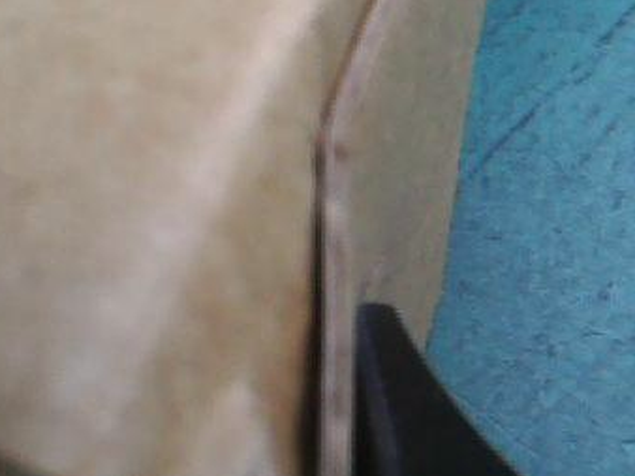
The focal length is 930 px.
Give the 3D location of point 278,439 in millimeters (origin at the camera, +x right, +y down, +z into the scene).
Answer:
(-4, 18, 89)

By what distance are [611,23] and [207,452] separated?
0.226 metres

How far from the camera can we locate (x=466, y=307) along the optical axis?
9.90 inches

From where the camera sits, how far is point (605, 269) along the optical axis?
251mm

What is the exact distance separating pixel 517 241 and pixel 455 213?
0.72 inches

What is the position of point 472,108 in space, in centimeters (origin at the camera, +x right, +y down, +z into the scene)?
(4.5, -3.8, 26.8)

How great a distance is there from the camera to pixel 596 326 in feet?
0.810

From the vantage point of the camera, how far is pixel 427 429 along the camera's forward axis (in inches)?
3.57

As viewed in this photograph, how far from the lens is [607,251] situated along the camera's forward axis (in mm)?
252

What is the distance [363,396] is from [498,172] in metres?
0.174

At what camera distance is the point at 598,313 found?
24.8 cm

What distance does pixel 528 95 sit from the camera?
0.877ft

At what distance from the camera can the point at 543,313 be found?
0.817 ft

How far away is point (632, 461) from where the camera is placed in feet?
0.778

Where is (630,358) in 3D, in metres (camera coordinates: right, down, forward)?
(0.080, 0.030, 0.244)
